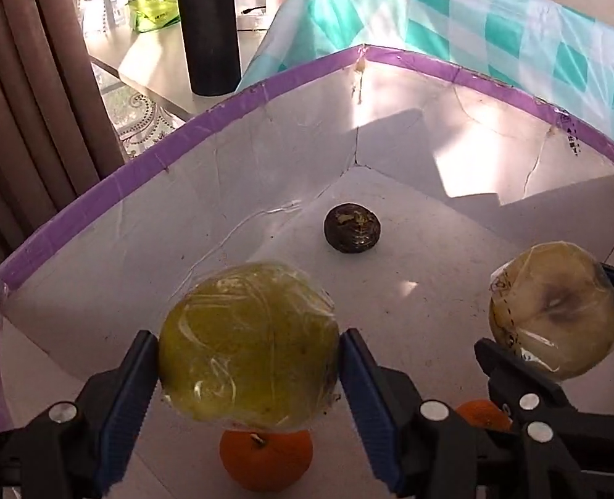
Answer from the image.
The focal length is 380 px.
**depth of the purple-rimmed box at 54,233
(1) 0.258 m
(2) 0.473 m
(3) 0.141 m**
3

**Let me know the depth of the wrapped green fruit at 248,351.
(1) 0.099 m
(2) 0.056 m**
1

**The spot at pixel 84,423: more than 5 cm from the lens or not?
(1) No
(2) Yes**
2

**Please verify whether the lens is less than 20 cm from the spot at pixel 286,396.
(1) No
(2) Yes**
2

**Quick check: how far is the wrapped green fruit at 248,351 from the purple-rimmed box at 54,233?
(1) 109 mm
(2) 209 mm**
1

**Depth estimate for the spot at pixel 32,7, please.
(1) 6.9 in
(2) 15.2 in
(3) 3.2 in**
2

